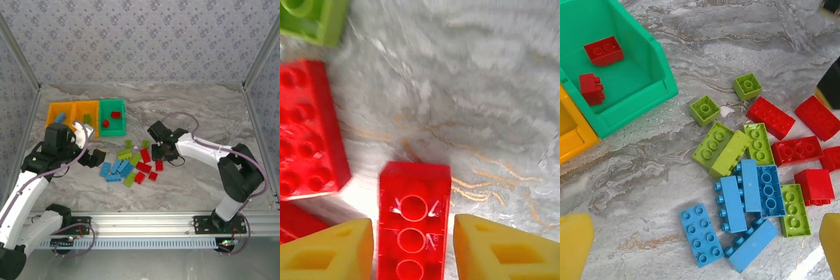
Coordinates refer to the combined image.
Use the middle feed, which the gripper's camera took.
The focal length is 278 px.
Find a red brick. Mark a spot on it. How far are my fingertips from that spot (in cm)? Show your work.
Where the fingertips would meet: at (412, 229), depth ≈ 9.3 cm
Red brick: at (413, 195), depth ≈ 11.5 cm
Forward = object depth - fingertip depth = 11.5 - 9.3 = 2.2 cm
Right of the fingertips ≈ 0.0 cm
Down from the fingertips ≈ -0.6 cm
Total distance = √(forward² + right² + down²) = √(2.2² + 0.0² + (-0.6)²) = 2.3 cm
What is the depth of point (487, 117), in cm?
13.4
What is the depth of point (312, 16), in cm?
11.7
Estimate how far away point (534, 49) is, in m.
0.126
